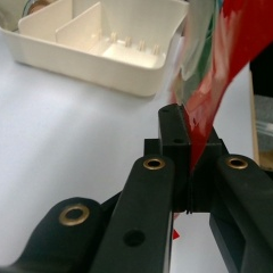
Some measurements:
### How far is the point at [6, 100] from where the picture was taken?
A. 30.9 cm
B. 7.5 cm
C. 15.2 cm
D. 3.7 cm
A.

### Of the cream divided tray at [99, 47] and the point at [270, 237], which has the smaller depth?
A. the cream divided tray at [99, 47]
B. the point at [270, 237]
B.

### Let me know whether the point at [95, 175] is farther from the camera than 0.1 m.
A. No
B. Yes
B.

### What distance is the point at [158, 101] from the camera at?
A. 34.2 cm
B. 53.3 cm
A.

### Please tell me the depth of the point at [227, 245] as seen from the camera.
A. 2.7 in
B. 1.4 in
A.

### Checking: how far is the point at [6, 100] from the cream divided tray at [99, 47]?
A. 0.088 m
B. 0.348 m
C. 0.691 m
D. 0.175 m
D.

